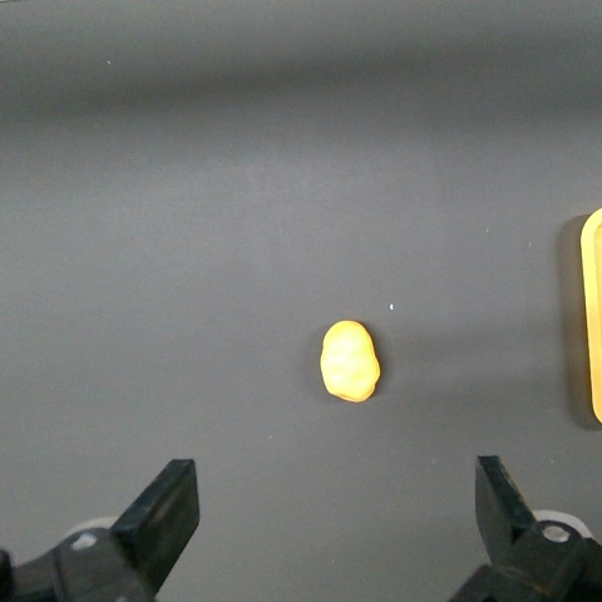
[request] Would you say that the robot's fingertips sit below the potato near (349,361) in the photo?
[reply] Yes.
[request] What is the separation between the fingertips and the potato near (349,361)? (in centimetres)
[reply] From the fingertips, the distance to the potato near (349,361) comes to 37.6 cm.
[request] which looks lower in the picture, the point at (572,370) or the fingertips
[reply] The fingertips are lower in the picture.
